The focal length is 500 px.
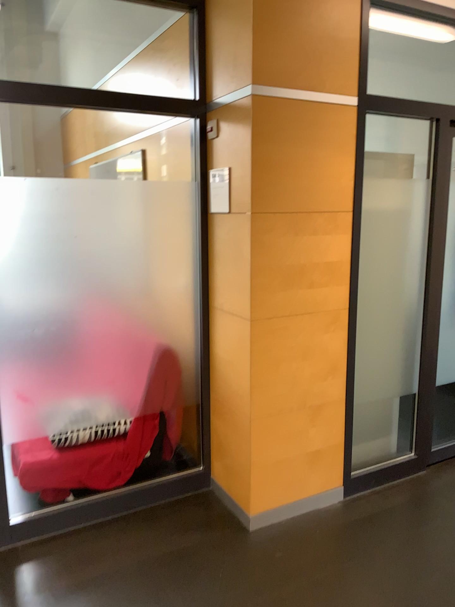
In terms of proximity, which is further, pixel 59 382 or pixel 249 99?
pixel 59 382

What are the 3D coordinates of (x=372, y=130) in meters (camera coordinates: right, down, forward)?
(0.83, -0.94, 2.86)

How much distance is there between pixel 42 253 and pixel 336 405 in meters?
1.69

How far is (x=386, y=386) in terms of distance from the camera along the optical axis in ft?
9.92

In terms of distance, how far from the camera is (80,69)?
3994 millimetres

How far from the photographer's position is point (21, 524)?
96.7 inches

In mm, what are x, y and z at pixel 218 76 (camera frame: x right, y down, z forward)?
(-40, -1039, 2369)

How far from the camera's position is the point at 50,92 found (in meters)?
2.24

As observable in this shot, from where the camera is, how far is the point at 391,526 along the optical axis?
2555 millimetres

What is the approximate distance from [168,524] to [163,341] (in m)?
0.94

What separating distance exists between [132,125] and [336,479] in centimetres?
277

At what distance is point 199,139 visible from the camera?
2.60m

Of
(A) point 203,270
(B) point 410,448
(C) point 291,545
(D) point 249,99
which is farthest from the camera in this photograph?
(B) point 410,448

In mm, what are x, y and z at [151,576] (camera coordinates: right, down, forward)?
(-329, 1227, 2213)

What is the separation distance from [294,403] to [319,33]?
1.77 meters

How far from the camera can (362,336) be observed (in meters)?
2.91

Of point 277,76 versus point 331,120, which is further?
point 331,120

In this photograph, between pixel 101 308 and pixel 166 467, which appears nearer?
pixel 101 308

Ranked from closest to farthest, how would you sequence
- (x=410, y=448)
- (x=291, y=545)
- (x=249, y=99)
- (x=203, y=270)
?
(x=249, y=99) < (x=291, y=545) < (x=203, y=270) < (x=410, y=448)

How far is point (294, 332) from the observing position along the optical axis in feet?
8.17

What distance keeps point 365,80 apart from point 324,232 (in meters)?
0.79

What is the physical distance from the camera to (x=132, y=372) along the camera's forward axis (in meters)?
2.66

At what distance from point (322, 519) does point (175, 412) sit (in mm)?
967
